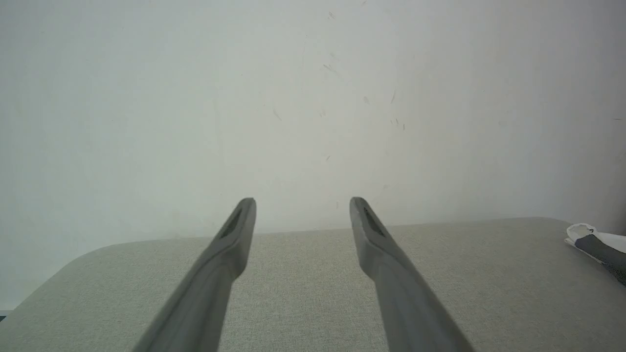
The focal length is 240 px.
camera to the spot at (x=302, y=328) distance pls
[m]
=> 0.27 m
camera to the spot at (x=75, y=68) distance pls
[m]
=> 0.45 m
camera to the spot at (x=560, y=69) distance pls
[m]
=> 0.55 m
